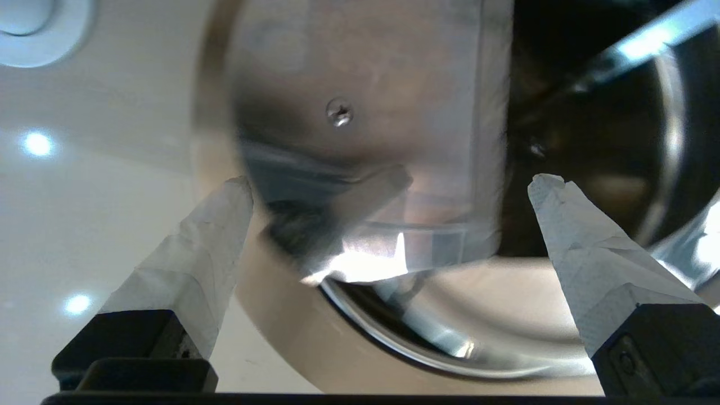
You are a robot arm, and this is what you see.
estimated depth of pixel 32,25 = 14.9 cm
lens-to-pixel 108,230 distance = 17.0 cm
pixel 23,123 depth value = 16.0 cm
depth reading for pixel 88,175 = 16.6 cm
